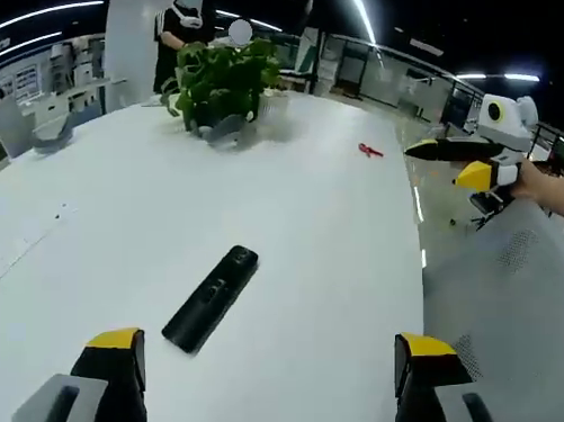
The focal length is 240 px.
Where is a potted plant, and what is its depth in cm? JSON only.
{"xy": [224, 84], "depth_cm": 56.0}
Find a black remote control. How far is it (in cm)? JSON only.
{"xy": [212, 297], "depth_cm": 24.4}
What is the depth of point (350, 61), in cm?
471.7
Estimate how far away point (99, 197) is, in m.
0.36
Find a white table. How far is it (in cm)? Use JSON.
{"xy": [103, 220], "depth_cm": 32.3}
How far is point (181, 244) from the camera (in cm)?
31.5
